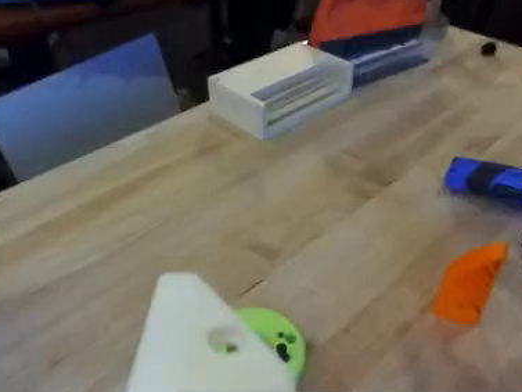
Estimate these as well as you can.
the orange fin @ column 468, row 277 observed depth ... 16.4 inches
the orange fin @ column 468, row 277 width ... 1.5 inches
